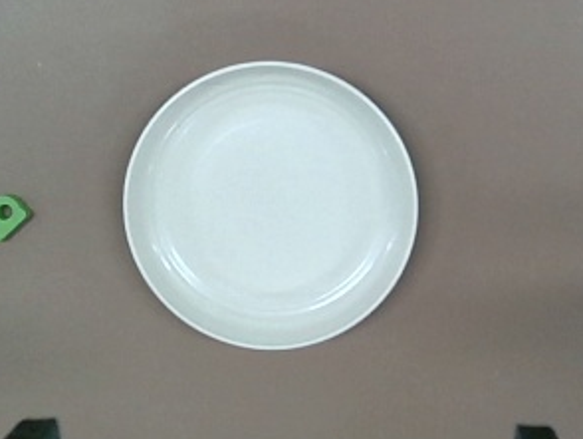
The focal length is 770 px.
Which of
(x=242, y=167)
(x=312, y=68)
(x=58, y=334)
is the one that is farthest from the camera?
(x=58, y=334)

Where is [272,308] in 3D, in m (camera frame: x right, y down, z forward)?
(-0.013, 0.063, 0.554)

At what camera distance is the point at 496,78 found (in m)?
0.517

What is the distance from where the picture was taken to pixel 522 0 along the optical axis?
50.5 centimetres

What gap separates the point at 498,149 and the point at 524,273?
3.62 inches

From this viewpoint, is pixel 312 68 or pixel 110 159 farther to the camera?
pixel 110 159

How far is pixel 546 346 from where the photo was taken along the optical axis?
55.8 cm

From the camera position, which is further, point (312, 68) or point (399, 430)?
point (399, 430)

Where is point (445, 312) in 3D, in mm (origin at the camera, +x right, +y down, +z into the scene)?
(112, 67, 556)

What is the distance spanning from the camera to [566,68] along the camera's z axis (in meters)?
0.513

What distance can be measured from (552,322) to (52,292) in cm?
36.2

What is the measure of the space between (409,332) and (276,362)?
3.91 inches

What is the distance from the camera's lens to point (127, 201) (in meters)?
0.524

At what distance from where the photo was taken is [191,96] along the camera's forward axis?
51.0 cm

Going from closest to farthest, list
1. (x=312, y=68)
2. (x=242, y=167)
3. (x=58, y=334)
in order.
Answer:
(x=312, y=68)
(x=242, y=167)
(x=58, y=334)

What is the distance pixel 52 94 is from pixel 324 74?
0.190m

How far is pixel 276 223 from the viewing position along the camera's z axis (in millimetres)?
544

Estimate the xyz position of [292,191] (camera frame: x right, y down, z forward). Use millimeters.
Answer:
(1, -20, 539)

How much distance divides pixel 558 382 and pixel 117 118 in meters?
0.371

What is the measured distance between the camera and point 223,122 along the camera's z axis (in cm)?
53.0

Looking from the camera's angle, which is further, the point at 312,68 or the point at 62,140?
the point at 62,140

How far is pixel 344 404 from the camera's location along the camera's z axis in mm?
576

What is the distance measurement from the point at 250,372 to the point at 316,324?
66 mm
